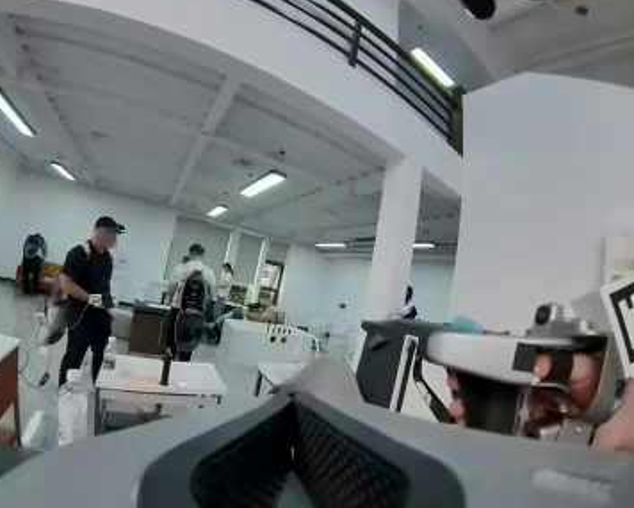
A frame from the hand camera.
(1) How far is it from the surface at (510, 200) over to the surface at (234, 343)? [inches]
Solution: 158.6 in
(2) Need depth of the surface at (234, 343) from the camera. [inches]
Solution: 154.4 in
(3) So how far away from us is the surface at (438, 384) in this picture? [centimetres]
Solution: 119.0 cm
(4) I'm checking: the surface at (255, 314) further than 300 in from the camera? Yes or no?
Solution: no
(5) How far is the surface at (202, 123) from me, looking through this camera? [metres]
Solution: 2.564 m
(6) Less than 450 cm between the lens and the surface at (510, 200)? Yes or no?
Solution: yes
